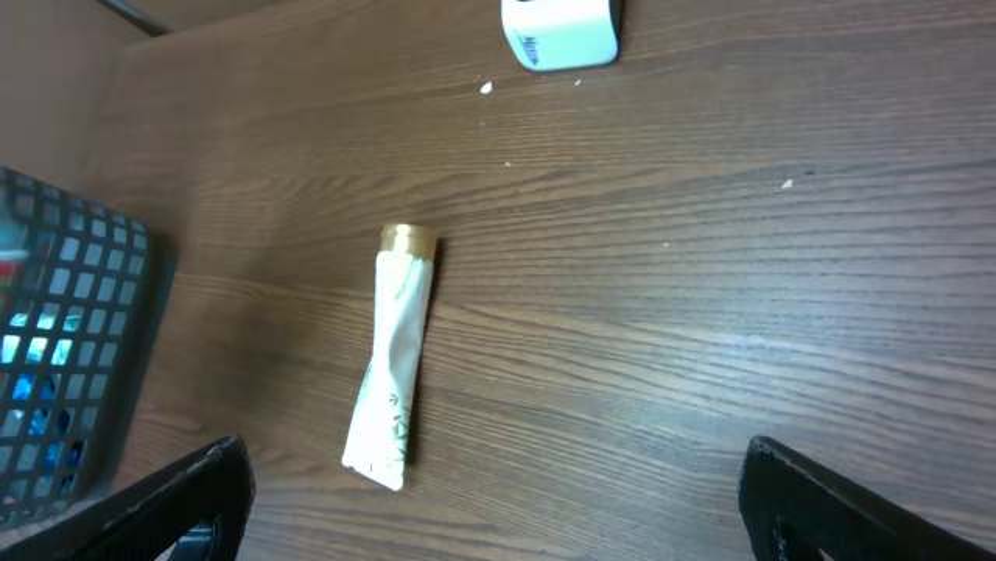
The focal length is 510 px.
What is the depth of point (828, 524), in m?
0.070
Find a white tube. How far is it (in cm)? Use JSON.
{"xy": [382, 413], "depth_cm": 40.5}
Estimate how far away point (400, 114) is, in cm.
51.9
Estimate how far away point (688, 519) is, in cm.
32.1
